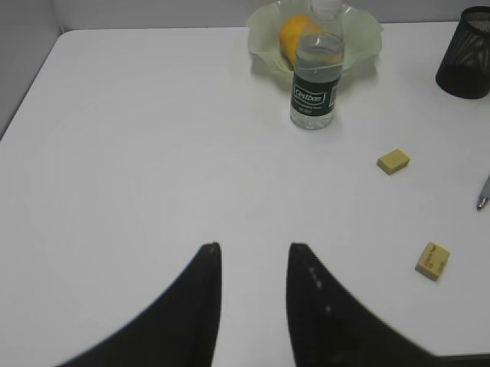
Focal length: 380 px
Operator: Counting pixel columns from the left edge, does the yellow eraser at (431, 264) sit in a lower-numbered column than the bottle at (320, 45)?
Robot: no
Operator: If a robot that mixes up left and right were told to grab the one on the left in this view, which of the yellow eraser or the bottle at (320, 45) would it grab?
Robot: the yellow eraser
Operator: If detections are sorted by top-left-origin y in descending order, which comes first, the yellow eraser or the bottle at (320, 45)?
Robot: the yellow eraser
Operator: If each object's y is its pixel distance from the top edge of the image, which is farther from zero, the bottle at (320, 45) or the yellow eraser?
Robot: the yellow eraser
